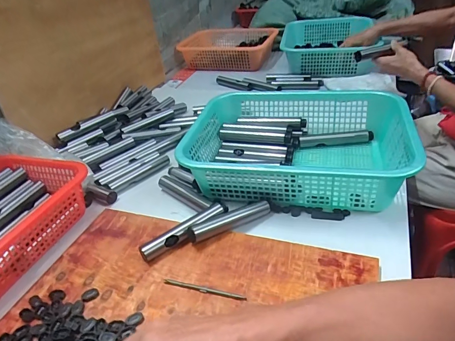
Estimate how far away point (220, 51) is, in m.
1.25
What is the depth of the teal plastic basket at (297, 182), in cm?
64.8
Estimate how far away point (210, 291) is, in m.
0.45
